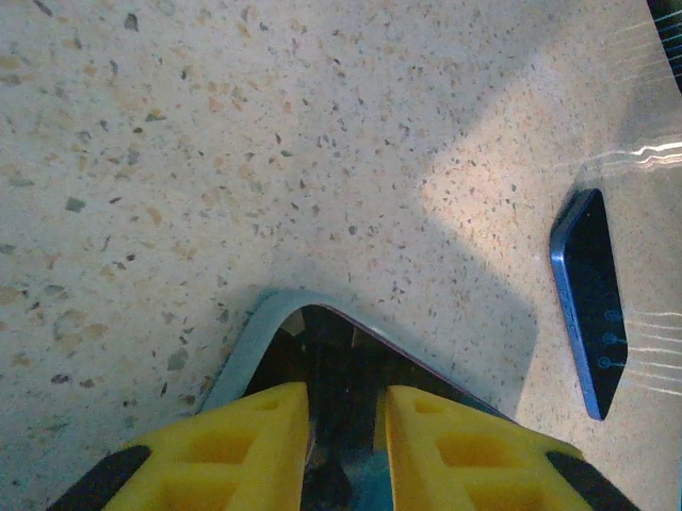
1. Fingertips to the phone located at [341, 351], what's the distance?
About 0.019 m.
